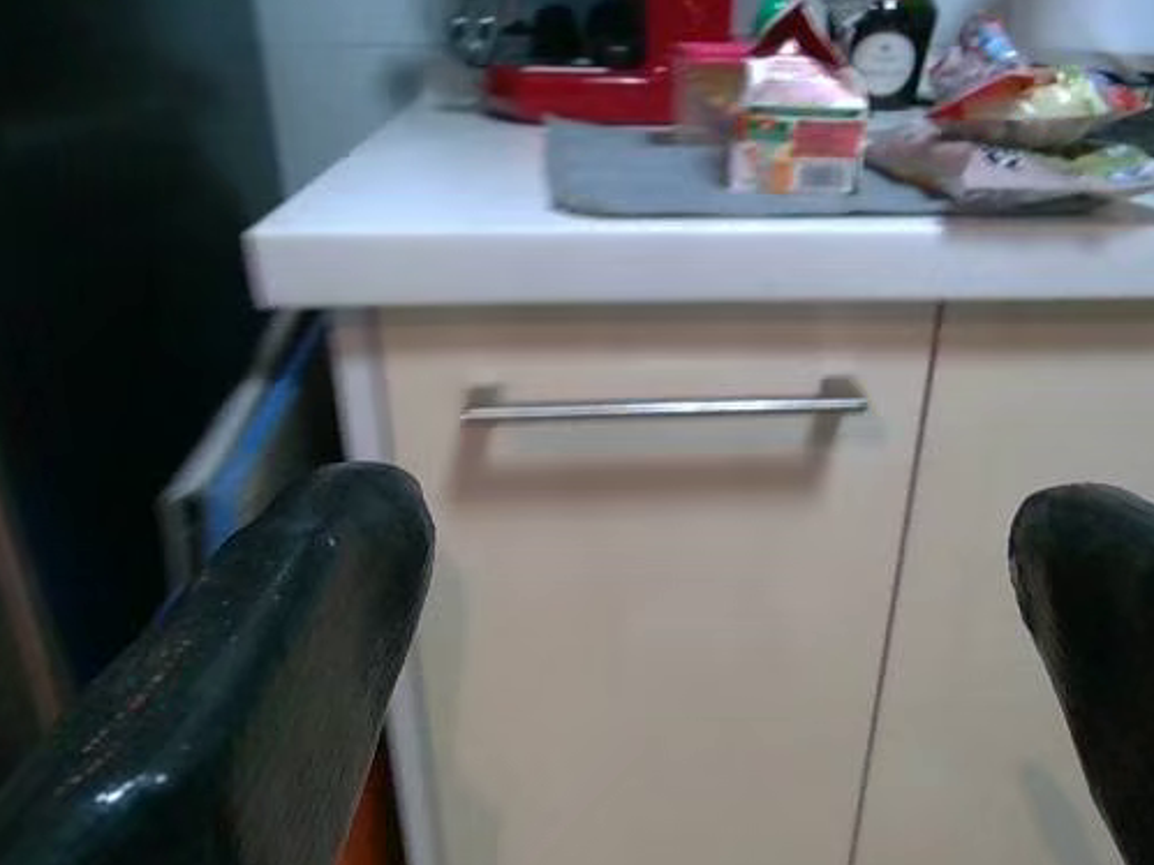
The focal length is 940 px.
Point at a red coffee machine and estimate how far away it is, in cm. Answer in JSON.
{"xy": [577, 56], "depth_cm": 80.7}
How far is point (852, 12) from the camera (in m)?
0.844
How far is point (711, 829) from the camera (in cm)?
65.6
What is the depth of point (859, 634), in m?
0.588
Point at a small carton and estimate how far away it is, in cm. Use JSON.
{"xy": [801, 116], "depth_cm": 48.9}
